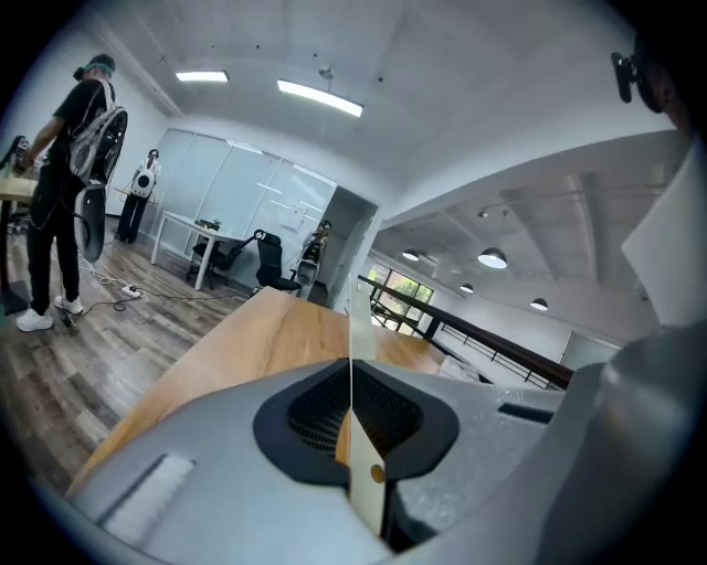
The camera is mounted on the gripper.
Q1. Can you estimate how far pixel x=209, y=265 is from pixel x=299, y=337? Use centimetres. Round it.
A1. About 269 cm.

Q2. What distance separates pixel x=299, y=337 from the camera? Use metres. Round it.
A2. About 0.47 m.

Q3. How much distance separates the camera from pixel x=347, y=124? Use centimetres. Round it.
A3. About 251 cm.

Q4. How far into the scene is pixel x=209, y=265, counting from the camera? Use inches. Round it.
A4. About 85 in.

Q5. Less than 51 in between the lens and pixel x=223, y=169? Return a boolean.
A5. False

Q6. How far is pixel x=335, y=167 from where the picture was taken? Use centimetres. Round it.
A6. About 274 cm.

